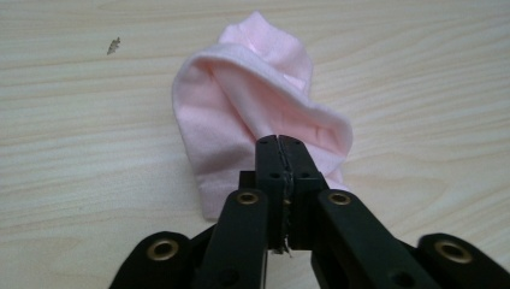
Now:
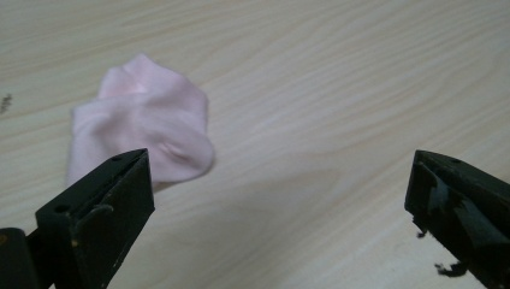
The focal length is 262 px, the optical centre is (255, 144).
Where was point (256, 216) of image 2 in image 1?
hidden
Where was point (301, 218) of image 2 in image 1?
[405, 223]
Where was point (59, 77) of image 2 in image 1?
[167, 31]
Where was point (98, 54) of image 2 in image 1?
[206, 18]
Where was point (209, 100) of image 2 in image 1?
[313, 83]
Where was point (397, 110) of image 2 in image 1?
[509, 132]
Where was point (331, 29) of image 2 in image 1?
[437, 40]
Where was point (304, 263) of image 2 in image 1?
hidden
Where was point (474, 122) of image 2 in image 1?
out of view
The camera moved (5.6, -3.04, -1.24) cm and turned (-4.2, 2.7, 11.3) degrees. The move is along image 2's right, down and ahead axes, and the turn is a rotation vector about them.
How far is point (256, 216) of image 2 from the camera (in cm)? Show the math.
Same point in image 1: hidden, so can't triangulate
Depth by eye ~ 16.6 cm
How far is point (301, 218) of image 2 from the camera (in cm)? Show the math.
Same point in image 1: (405, 223)
Lens distortion: small
Without the rotation = (405, 223) rotated by (4.2, -2.7, -11.3) degrees = (397, 173)
Disparity in x = 397 - 301 = 96 px
Pixels from centre = 397 - 255 = 142 px
Depth = (focal length * move right - pixels from centre * move ahead) / disparity = (262 * 5.6 - 142 * (-1.24)) / 96 = (1467.2 - (-176.08)) / 96 = 1643.28 / 96 = 17.1 cm
